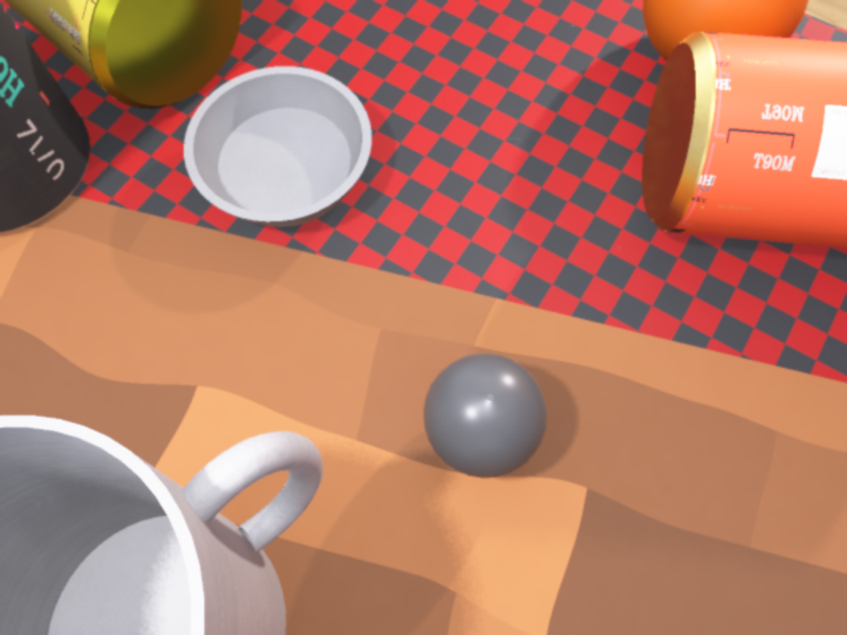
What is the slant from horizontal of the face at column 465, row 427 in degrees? 35°
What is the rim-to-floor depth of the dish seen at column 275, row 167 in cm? 1.5 cm
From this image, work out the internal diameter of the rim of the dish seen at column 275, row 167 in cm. 7.0 cm
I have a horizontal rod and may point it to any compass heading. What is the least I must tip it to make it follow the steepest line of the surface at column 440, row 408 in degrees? 49°
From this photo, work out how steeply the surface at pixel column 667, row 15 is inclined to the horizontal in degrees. 80°
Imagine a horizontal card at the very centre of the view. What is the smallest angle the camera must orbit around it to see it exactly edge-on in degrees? 67°
